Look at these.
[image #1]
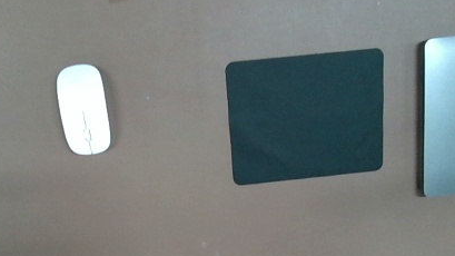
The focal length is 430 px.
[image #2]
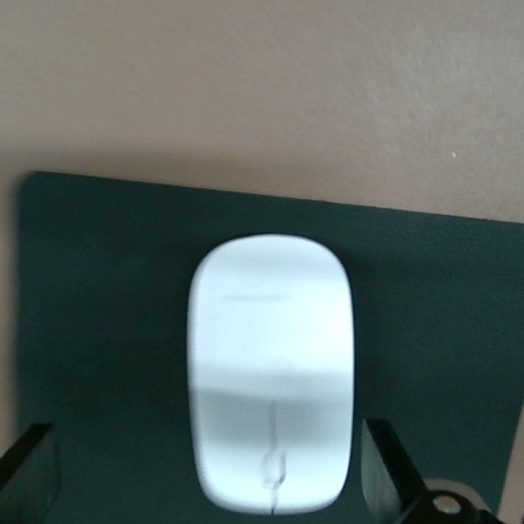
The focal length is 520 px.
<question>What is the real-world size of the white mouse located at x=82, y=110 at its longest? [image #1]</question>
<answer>Looks like 0.114 meters.</answer>
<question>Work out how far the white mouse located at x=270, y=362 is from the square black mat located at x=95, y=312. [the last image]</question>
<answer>approx 0.074 meters</answer>
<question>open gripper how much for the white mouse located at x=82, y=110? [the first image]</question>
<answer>Approximately 0.061 meters.</answer>
